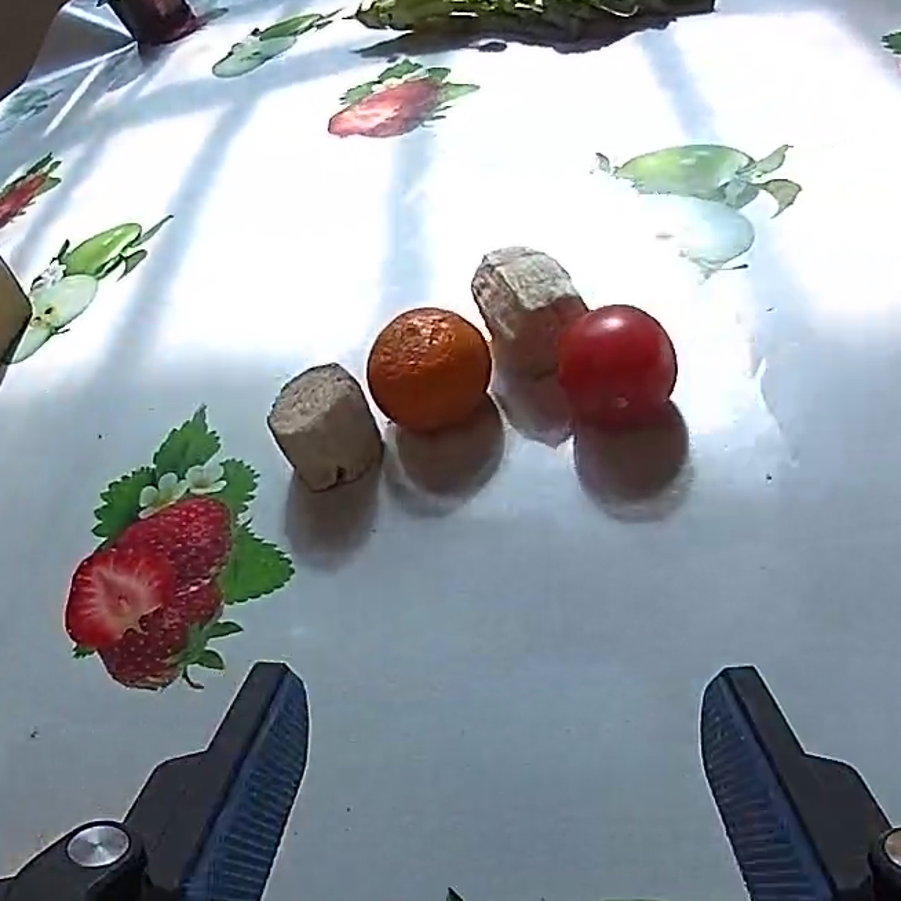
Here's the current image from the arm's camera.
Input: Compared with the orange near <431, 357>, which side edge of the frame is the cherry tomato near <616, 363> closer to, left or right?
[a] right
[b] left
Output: [a]
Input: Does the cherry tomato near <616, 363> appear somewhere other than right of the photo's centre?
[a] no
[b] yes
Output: [a]
